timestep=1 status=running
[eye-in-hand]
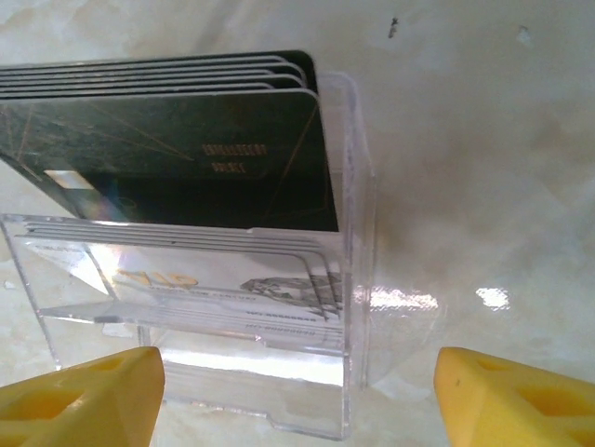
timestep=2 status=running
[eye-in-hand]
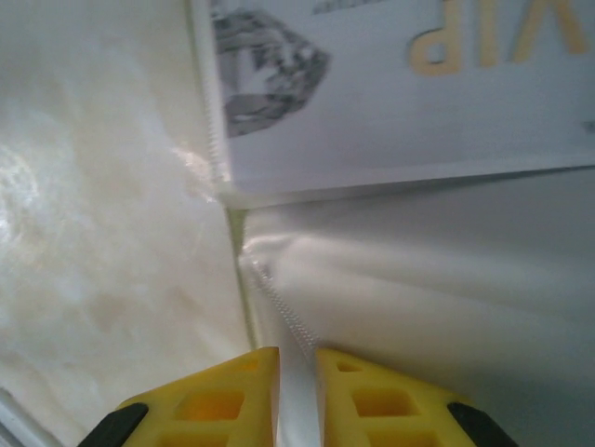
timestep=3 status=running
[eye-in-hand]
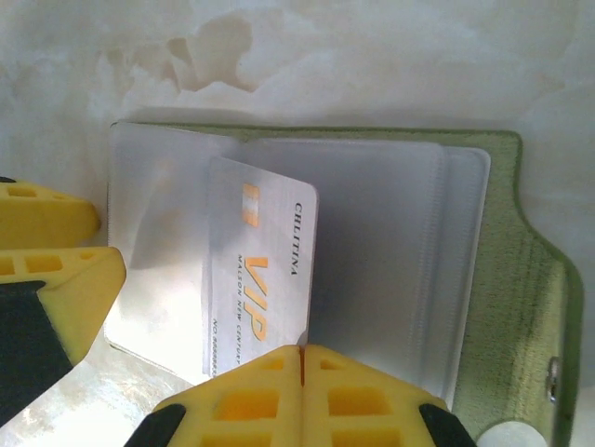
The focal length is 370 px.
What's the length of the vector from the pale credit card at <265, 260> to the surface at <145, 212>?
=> 7.7 centimeters
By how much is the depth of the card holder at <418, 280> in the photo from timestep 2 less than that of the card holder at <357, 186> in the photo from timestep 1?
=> 5.6 centimeters
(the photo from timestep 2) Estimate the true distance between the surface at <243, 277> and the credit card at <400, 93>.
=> 6.0 centimeters
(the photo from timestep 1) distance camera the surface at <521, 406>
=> 6.3 centimeters
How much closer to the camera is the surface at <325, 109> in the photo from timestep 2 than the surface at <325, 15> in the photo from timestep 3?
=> 4.7 centimeters
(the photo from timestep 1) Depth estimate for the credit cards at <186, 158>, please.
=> 8.5 centimeters
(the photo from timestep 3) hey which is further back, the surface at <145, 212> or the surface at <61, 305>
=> the surface at <145, 212>
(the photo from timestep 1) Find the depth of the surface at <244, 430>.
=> 17.3 centimeters
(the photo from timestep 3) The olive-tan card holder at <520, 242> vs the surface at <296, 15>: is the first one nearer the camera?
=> yes
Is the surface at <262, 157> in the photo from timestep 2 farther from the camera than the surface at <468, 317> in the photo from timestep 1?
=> no
